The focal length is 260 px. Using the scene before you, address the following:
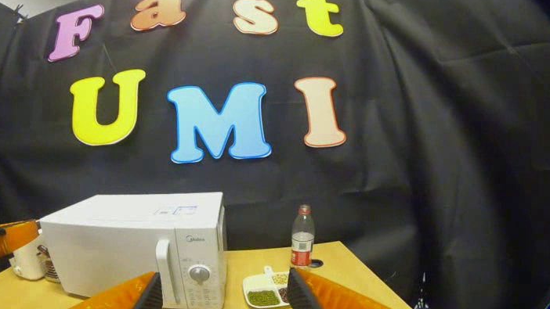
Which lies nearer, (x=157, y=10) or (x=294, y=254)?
(x=294, y=254)

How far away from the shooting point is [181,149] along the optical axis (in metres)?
0.811

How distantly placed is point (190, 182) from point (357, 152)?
0.631 m

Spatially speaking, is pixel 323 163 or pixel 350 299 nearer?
pixel 350 299

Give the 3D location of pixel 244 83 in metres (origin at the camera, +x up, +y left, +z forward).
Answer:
(0.295, 0.103, 0.873)

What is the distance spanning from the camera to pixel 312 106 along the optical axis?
3.012 feet

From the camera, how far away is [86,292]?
37.2 cm

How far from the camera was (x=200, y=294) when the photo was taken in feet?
1.384

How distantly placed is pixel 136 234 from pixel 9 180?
0.825 m

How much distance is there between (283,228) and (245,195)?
0.192 metres

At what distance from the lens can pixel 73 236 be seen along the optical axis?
1.198ft

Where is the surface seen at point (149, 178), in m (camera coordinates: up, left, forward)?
(-0.093, 0.431, 0.780)

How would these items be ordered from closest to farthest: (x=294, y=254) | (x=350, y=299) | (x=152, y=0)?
(x=350, y=299) → (x=294, y=254) → (x=152, y=0)

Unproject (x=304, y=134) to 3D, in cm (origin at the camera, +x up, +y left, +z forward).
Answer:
(8.0, -10.8, 90.1)

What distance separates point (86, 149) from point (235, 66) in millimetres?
659

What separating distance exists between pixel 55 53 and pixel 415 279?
1.952m

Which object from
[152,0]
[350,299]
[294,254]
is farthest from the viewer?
[152,0]

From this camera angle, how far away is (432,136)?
32.12 inches

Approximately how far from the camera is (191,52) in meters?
0.841

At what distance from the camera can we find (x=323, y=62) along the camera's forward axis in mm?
941

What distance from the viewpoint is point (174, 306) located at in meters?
0.413

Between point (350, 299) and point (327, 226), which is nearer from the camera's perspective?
point (350, 299)

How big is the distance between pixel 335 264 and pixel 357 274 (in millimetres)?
91
